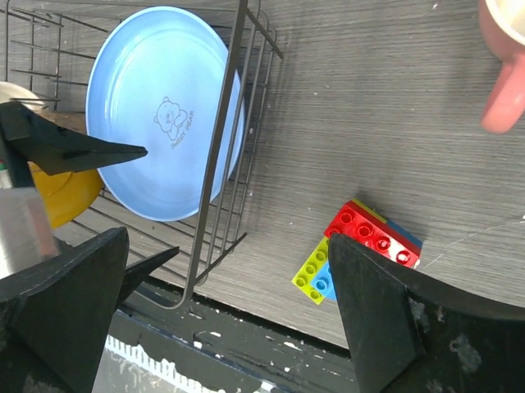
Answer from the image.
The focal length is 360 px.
To find the plate @ (159, 67) in a copy of this photo flipped top-to-bottom, should you look on the left or right? -> left
If this photo were flipped top to bottom, which half would the part of the plate @ (159, 67) appear in, right or left? -> left
